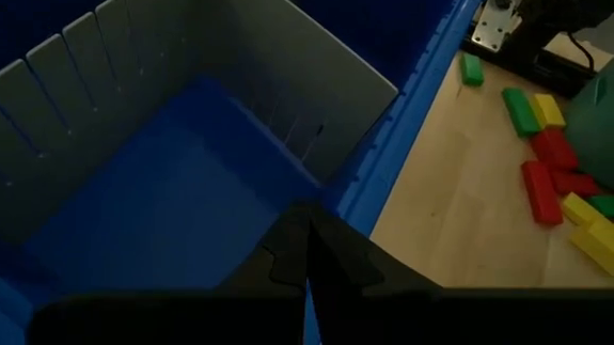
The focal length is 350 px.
open gripper how much for the red block @ x=546, y=210? I need it in inches. Just the number.
Answer:
1.4
I need the length of the red block @ x=546, y=210. I need it in inches. Just the number.
Answer:
3.6
Tell me the distance between the red block @ x=546, y=210 and the small yellow block @ x=544, y=105. I need it in inches. Just the number.
Answer:
7.4
